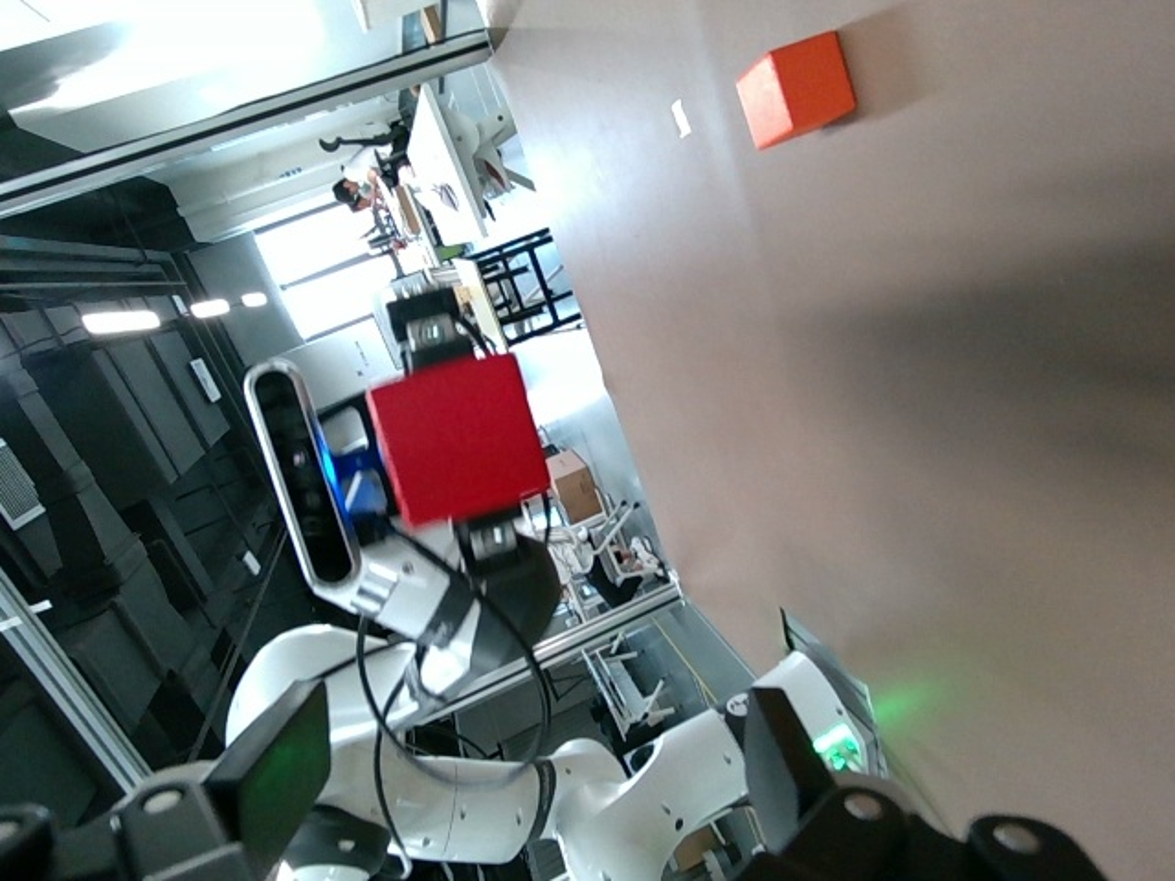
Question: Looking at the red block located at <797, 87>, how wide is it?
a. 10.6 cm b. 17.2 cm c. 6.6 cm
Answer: c.

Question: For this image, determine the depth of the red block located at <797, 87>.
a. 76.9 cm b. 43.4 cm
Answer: b.

